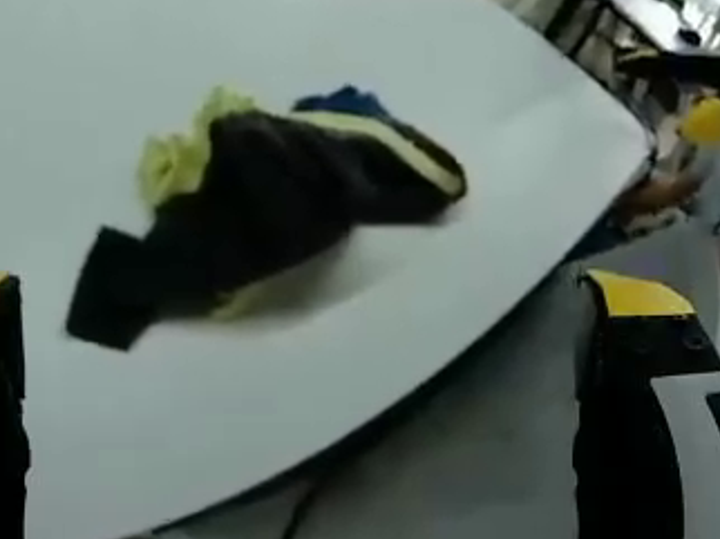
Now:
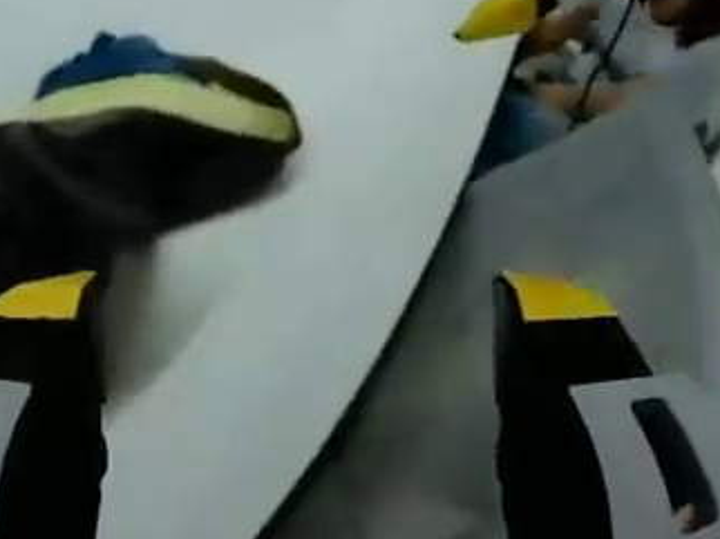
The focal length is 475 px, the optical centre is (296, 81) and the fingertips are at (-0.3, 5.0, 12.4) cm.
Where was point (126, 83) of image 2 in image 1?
[364, 120]
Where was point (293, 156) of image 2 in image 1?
[454, 205]
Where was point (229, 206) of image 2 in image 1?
[407, 221]
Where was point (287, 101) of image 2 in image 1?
[459, 168]
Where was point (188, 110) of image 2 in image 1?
[401, 152]
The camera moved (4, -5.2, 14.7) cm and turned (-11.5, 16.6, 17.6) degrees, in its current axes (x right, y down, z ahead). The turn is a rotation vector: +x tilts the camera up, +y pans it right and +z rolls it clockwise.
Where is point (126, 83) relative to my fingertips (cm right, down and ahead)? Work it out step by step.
Match in image 1: (364, 120)
Lens distortion: too large to triangulate
Depth by eye ≈ 27.8 cm
Right of the camera ≈ -10.4 cm
Down from the camera ≈ 0.2 cm
From the fingertips = (right, down, depth) - fingertips = (-10.4, 0.2, 27.8) - (-0.3, 5.0, 12.4) = (-10.1, -4.8, 15.4) cm
Between the fingers? no
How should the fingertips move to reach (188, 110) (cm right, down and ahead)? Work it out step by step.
Match in image 1: (401, 152)
Lens distortion: too large to triangulate
Depth by eye ≈ 28.3 cm
Right of the camera = (x - centre x) * depth / focal length = (188 - 296) * 28.3 / 475 = -6.4 cm
Down from the camera = (y - centre y) * depth / focal length = (110 - 81) * 28.3 / 475 = 1.7 cm
From the fingertips = (right, down, depth) - fingertips = (-6.4, 1.7, 28.3) - (-0.3, 5.0, 12.4) = (-6.1, -3.3, 15.9) cm
Between the fingers? no
